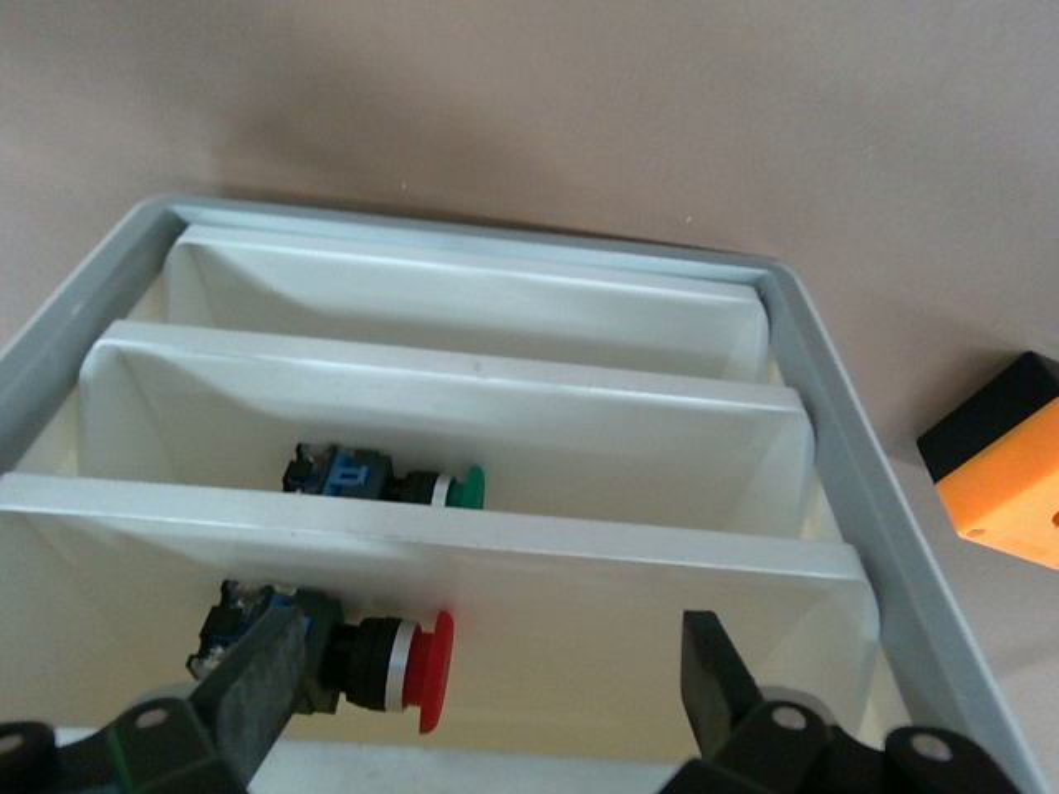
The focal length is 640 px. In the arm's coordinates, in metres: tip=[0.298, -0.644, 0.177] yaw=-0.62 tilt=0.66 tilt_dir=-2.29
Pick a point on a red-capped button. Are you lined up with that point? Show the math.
Red-capped button: at (348, 659)
Spot straight below the gripper: (505, 547)
Offset right in the picture: about -0.051 m
Offset up in the picture: about -0.040 m
Picture right, in the arm's axes = (cos(yaw), sin(yaw)) = (cos(-0.62), sin(-0.62)) = (0.814, -0.581)
Picture up, in the arm's axes = (-sin(yaw), cos(yaw)) = (0.581, 0.814)
Move = offset right * picture right + offset up * picture up = -0.051 * (0.814, -0.581) + (-0.040) * (0.581, 0.814) = (-0.065, -0.003) m
Goal = tip + move = (0.298, -0.644) + (-0.065, -0.003) = (0.233, -0.647) m
Distance to move = sqrt((-0.065)^2 + (-0.003)^2) = 0.065 m
Lined up (within 0.02 m)? 0.065 >= 0.02, so no
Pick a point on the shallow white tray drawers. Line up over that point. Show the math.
Shallow white tray drawers: at (465, 416)
Spot straight below the gripper: (505, 547)
Offset right in the picture: about -0.022 m
Offset up in the picture: about -0.012 m (measured in the arm's xy plane; from this camera angle, the point appears above the landing spot)
Picture right, in the arm's axes = (cos(yaw), sin(yaw)) = (cos(-0.62), sin(-0.62)) = (0.814, -0.581)
Picture up, in the arm's axes = (-sin(yaw), cos(yaw)) = (0.581, 0.814)
Move = offset right * picture right + offset up * picture up = -0.022 * (0.814, -0.581) + (-0.012) * (0.581, 0.814) = (-0.025, 0.003) m
Goal = tip + move = (0.298, -0.644) + (-0.025, 0.003) = (0.273, -0.641) m
Distance to move = sqrt((-0.025)^2 + 0.003^2) = 0.025 m
Lined up before moving (within 0.02 m)? 0.025 >= 0.02, so no
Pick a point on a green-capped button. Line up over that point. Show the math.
Green-capped button: at (391, 485)
Spot straight below the gripper: (505, 547)
Offset right in the picture: about -0.054 m
Offset up in the picture: about -0.042 m (measured in the arm's xy plane; from this camera angle, the point appears above the landing spot)
Picture right, in the arm's axes = (cos(yaw), sin(yaw)) = (cos(-0.62), sin(-0.62)) = (0.814, -0.581)
Picture up, in the arm's axes = (-sin(yaw), cos(yaw)) = (0.581, 0.814)
Move = offset right * picture right + offset up * picture up = -0.054 * (0.814, -0.581) + (-0.042) * (0.581, 0.814) = (-0.068, -0.003) m
Goal = tip + move = (0.298, -0.644) + (-0.068, -0.003) = (0.230, -0.647) m
Distance to move = sqrt((-0.068)^2 + (-0.003)^2) = 0.068 m
Lined up before moving (within 0.02 m)? 0.068 >= 0.02, so no
